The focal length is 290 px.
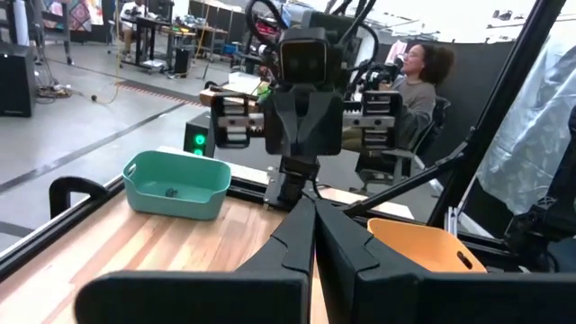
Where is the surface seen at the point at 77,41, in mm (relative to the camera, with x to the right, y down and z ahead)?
(-3970, -2295, 5396)

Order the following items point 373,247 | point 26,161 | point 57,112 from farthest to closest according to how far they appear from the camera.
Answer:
point 57,112
point 26,161
point 373,247

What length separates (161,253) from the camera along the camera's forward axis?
1.623 ft

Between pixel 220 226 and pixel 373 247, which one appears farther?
pixel 220 226

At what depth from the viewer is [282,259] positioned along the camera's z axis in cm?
6.2

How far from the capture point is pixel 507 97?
0.577m

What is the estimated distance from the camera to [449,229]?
0.657 metres

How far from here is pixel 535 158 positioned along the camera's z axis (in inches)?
84.81

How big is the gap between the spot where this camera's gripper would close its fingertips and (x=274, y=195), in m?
0.613

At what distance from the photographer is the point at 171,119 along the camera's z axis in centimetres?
368.3

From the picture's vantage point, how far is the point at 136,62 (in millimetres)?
5293

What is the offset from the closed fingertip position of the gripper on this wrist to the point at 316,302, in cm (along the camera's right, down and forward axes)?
(3.3, 20.7, 36.4)

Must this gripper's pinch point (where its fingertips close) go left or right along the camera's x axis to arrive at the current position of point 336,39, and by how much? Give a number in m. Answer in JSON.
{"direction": "right", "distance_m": 0.039}

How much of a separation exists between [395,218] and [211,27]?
525.7cm

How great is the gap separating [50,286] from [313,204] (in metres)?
0.471

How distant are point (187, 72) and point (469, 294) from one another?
6043 mm

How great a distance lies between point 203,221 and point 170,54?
559.8 centimetres

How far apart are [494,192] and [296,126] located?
2.881 m

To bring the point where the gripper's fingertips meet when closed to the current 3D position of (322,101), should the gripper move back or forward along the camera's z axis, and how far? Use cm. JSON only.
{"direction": "forward", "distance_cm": 15.3}

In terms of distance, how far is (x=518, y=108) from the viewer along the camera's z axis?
242.9 cm

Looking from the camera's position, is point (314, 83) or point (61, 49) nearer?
point (314, 83)

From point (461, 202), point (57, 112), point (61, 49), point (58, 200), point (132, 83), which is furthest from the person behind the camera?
point (61, 49)

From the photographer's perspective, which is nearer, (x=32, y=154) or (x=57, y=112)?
(x=32, y=154)

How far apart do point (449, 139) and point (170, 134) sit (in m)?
3.125

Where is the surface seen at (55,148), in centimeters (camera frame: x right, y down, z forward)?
(-198.6, -13.8, 244.1)

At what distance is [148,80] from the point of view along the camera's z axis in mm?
5009

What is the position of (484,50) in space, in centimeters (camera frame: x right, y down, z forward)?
(213.8, -124.5, 316.2)
